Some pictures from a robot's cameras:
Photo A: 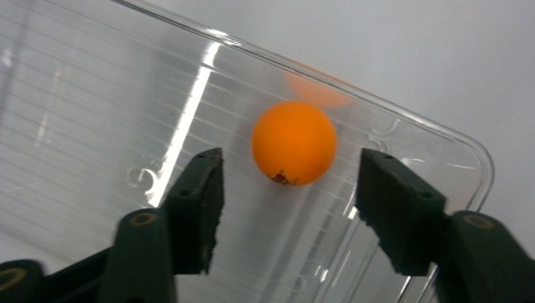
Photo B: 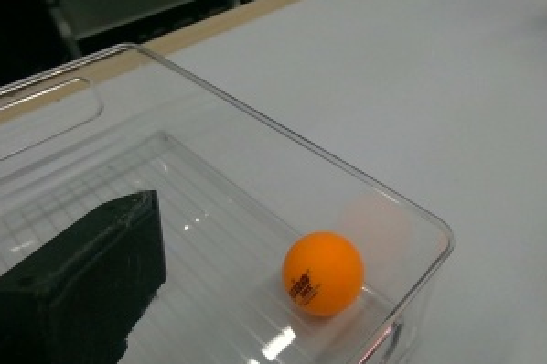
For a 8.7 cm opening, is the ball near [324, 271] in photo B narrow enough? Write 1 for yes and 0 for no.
1

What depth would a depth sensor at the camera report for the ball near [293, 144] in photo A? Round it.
About 12 cm.

